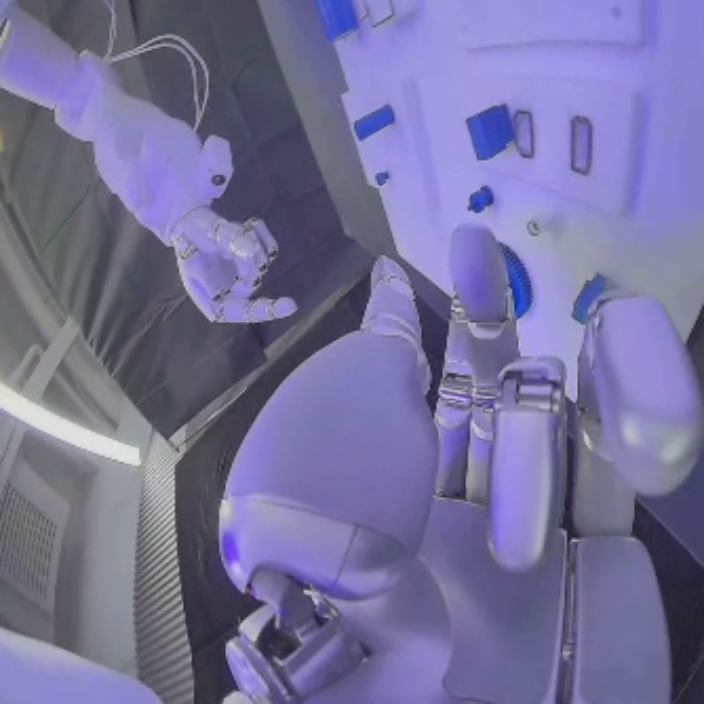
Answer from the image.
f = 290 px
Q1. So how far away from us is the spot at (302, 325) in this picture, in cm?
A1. The spot at (302, 325) sits about 138.2 cm away.

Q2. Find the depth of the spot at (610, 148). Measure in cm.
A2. The depth is 7.8 cm.

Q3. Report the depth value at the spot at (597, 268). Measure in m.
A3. That's 0.126 m.

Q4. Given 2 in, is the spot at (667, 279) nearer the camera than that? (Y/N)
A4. N

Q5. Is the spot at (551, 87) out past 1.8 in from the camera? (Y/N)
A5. Y

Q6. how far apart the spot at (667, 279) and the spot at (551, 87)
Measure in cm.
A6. Straight line: 9.9 cm.

